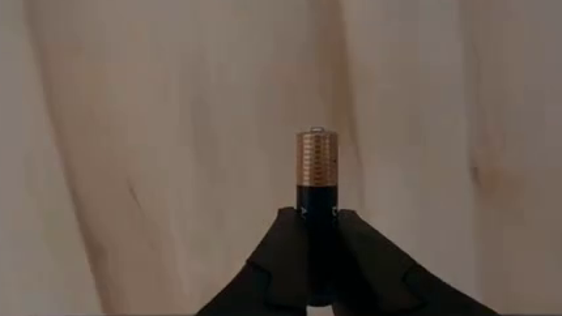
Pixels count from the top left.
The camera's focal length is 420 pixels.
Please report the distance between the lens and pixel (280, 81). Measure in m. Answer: ~0.181 m.
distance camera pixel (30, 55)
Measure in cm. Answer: ~18.8 cm.
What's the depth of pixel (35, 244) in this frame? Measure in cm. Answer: ~20.8 cm.
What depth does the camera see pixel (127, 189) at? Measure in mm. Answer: ~197 mm.
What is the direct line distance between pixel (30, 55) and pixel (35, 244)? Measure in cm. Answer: ~9.2 cm.
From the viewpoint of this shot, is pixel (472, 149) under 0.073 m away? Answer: No.
